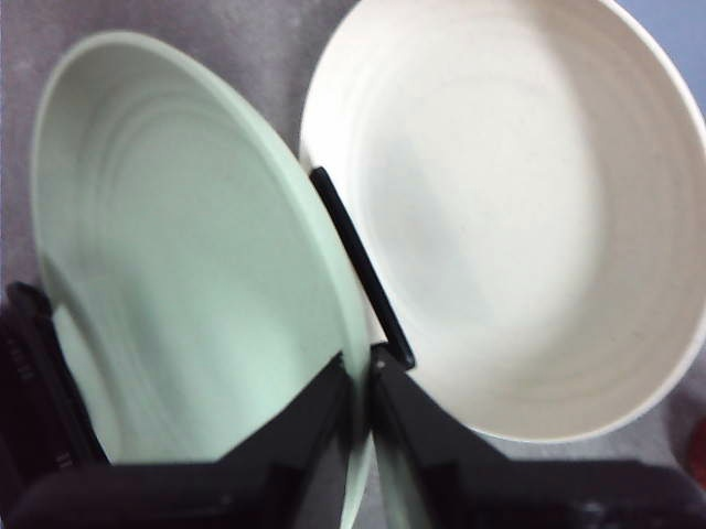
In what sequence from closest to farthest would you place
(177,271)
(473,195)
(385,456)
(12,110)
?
(385,456) → (177,271) → (473,195) → (12,110)

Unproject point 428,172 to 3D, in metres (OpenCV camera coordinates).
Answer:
(0.033, -0.046, 0.247)

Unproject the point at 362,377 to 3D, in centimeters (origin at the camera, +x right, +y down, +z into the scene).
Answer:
(0.0, 2.7, 12.0)

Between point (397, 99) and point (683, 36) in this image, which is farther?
point (683, 36)

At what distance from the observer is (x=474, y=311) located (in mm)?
247

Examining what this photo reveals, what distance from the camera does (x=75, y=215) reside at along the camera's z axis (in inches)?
9.15

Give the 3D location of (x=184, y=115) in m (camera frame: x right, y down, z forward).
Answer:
(-0.060, -0.051, 0.170)

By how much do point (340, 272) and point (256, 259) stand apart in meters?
0.056

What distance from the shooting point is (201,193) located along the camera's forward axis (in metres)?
0.182

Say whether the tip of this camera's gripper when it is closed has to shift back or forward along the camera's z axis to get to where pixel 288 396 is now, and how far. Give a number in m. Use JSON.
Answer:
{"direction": "forward", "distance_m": 0.044}

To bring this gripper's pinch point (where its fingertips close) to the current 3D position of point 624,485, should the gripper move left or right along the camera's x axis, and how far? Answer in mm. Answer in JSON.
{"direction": "right", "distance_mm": 28}

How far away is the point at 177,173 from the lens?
0.187 metres

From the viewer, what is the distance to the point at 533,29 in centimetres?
18.2

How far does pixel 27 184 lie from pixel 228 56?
14.3 cm

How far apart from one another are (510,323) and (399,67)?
128mm

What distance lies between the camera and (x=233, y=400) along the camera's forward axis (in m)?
0.198

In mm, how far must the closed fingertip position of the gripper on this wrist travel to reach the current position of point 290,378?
50

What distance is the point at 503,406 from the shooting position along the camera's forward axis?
0.781 ft

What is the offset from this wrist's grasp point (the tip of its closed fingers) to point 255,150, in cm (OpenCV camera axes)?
(-3.2, -6.2, 1.9)

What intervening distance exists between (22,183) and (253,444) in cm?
28.4

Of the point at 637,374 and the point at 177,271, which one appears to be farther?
the point at 177,271

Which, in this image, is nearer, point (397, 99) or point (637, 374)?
point (637, 374)

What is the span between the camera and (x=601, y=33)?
166 millimetres

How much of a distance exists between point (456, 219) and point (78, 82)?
0.552 ft

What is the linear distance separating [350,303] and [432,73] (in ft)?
0.464

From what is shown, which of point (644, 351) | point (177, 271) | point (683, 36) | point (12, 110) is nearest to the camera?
point (644, 351)

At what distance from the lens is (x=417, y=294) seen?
0.900ft
